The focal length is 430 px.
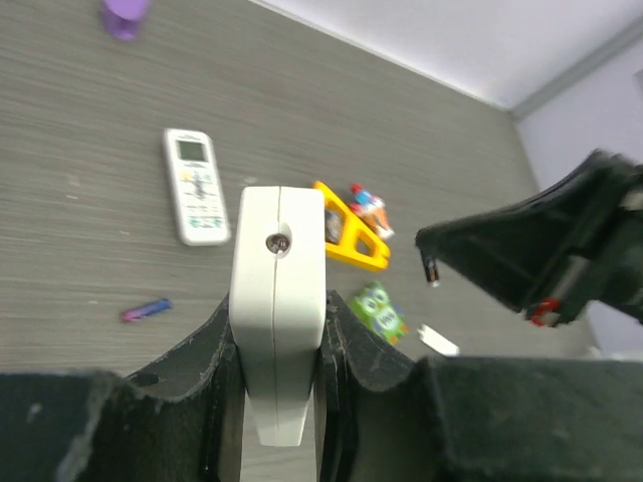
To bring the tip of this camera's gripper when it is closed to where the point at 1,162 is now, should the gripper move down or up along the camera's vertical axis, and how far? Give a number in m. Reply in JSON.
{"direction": "up", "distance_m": 0.088}

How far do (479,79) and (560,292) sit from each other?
80.0 cm

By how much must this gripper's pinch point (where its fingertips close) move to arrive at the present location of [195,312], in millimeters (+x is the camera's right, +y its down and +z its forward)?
(-108, 50, 258)

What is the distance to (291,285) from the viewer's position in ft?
0.29

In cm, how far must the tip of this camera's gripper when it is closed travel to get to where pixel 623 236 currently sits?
18.6

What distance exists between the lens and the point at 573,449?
0.03m

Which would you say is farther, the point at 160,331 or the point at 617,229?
the point at 160,331

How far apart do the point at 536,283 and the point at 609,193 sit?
0.216 ft

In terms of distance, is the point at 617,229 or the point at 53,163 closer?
the point at 617,229

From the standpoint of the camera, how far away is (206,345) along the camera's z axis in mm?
91

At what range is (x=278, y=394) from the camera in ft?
0.40

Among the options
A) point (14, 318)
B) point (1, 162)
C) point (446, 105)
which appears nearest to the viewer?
point (14, 318)

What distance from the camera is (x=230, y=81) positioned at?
0.56m

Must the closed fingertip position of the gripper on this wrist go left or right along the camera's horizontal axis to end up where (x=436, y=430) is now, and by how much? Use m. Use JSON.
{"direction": "right", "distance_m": 0.022}

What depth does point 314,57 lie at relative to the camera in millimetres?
681

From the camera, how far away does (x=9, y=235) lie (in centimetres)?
34.3

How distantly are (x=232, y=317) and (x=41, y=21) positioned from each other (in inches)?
20.18

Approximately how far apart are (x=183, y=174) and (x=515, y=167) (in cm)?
72.2

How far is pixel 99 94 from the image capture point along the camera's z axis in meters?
0.44

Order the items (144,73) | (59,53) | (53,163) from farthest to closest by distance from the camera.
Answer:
1. (144,73)
2. (59,53)
3. (53,163)

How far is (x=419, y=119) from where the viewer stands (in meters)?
0.77

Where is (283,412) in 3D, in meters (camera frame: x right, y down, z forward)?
(-0.012, 0.054, 0.135)

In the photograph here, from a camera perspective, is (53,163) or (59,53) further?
(59,53)

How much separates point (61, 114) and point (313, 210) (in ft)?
1.38

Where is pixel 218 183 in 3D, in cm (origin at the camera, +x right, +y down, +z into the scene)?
(-11.1, -6.2, 45.9)

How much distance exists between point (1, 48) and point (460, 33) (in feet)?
2.40

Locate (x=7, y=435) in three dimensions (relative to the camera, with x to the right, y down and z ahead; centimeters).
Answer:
(-2.3, 1.4, 2.9)
